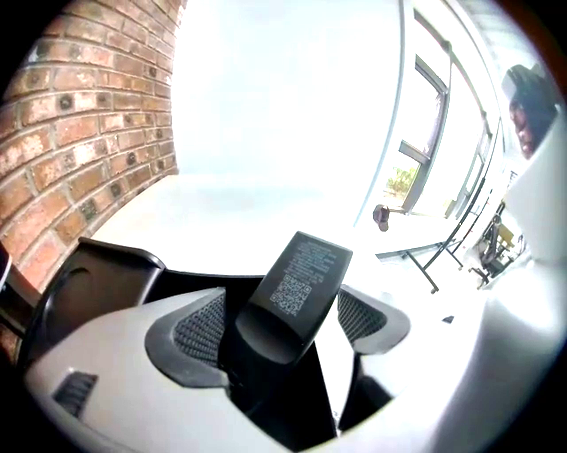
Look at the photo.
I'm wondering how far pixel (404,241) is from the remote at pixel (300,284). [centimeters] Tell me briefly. They're about 179.8 cm apart.
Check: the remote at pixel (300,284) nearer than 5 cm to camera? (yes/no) No
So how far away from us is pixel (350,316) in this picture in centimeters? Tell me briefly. Maybe 8.8 cm.
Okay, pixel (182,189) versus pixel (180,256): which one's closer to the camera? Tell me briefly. Pixel (180,256) is in front.
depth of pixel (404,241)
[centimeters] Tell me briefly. About 123.5 cm from the camera.
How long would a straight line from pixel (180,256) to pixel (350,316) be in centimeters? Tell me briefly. About 22.7 cm apart.
